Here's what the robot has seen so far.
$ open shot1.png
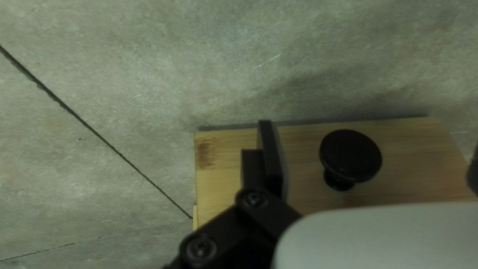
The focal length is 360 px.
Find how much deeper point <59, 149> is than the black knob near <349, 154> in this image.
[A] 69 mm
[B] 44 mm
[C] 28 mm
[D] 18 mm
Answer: B
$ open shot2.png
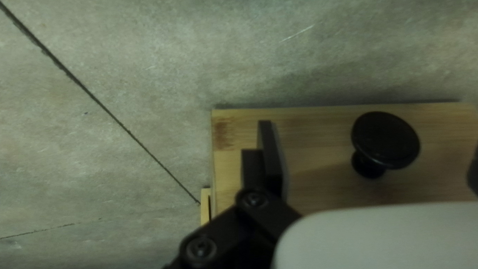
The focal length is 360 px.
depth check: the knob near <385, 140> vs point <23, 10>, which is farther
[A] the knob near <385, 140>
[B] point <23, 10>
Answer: A
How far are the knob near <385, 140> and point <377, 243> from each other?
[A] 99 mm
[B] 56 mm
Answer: A
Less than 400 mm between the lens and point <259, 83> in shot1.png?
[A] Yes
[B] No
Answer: A
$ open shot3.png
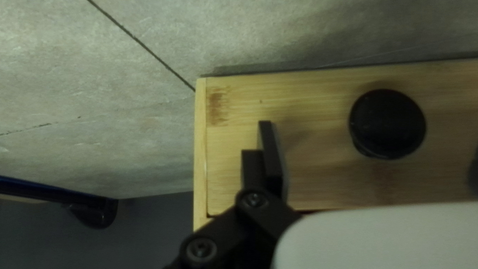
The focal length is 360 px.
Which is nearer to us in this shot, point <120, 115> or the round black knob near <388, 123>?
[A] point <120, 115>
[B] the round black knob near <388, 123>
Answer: B
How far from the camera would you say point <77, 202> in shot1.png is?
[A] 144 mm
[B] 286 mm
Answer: B
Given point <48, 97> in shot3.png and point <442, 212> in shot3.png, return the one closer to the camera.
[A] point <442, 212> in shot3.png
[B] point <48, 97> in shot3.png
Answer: A
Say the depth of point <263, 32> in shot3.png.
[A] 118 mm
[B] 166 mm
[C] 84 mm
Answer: B
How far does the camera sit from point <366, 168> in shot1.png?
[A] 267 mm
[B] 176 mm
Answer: B
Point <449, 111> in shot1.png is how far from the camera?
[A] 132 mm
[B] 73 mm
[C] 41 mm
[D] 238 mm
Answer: D
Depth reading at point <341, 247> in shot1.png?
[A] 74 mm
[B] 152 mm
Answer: A
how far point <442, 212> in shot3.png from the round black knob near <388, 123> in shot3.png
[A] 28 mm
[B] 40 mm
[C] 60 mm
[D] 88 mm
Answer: D
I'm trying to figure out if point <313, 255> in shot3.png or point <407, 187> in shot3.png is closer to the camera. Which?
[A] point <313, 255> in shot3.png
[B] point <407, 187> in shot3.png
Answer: A
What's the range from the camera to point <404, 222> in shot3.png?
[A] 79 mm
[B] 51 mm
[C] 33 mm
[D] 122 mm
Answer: A
